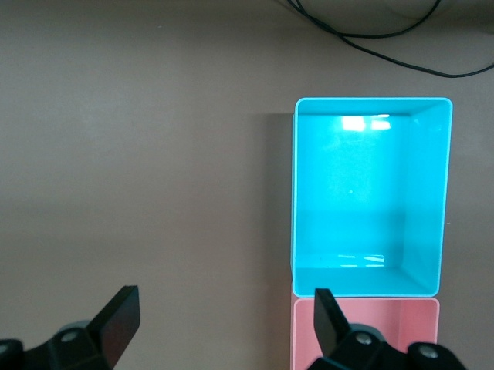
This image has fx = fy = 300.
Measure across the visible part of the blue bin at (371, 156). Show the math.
Actual span: about 31.8 cm
Edges: (369, 296), (373, 98)
Span in pixels = sqrt((373 - 369)^2 + (296 - 98)^2) = 198 px
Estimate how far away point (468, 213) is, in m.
0.574
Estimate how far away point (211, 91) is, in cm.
55.2
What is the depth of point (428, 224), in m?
0.500
